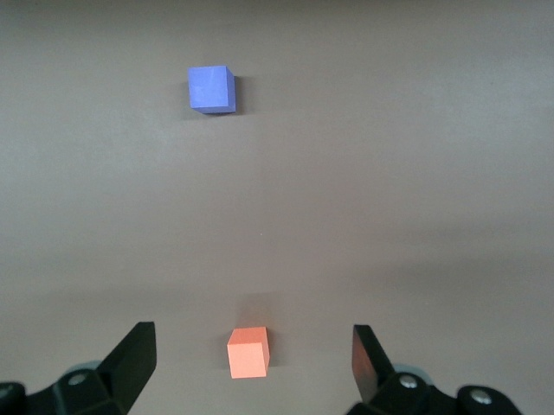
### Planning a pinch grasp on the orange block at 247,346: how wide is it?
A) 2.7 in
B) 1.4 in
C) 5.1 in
A

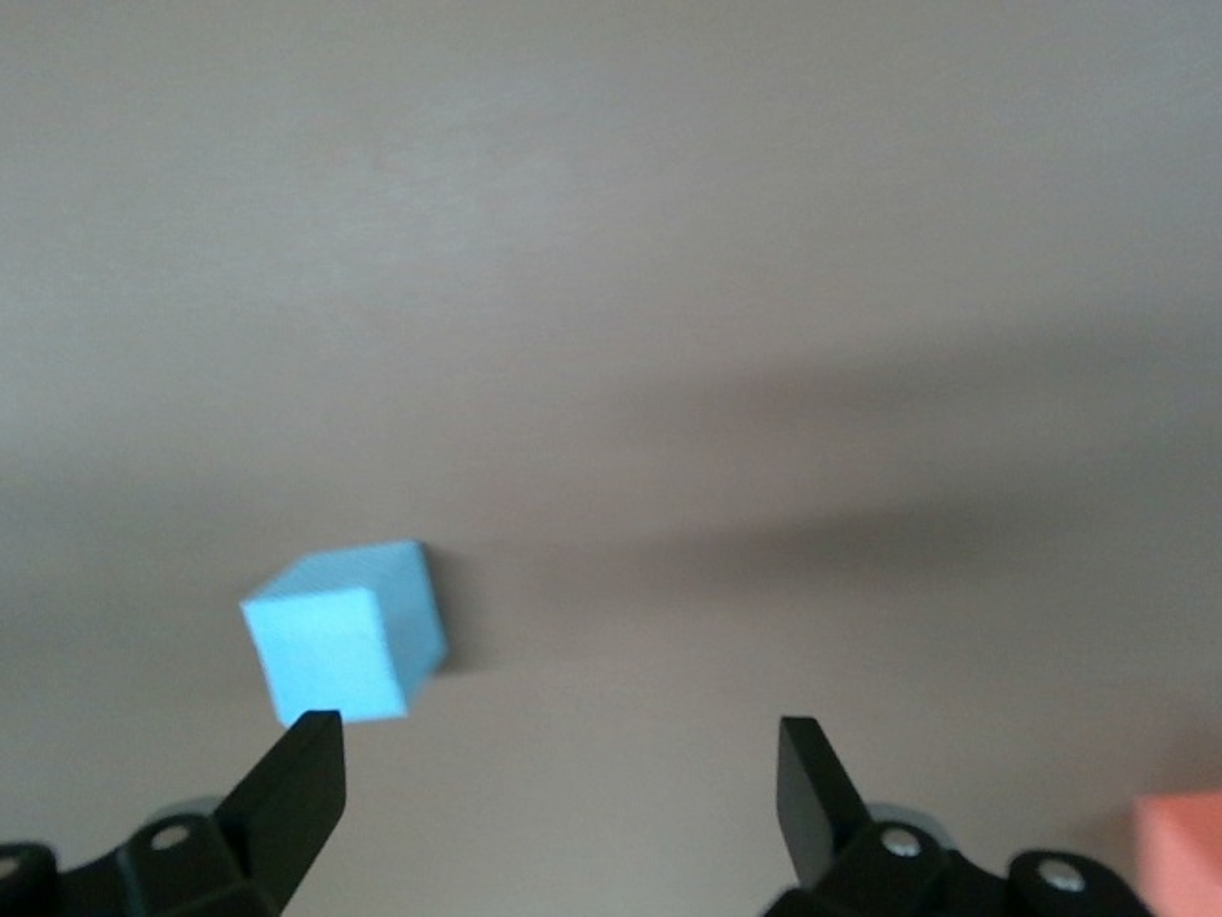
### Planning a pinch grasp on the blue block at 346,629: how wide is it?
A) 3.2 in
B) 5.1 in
A

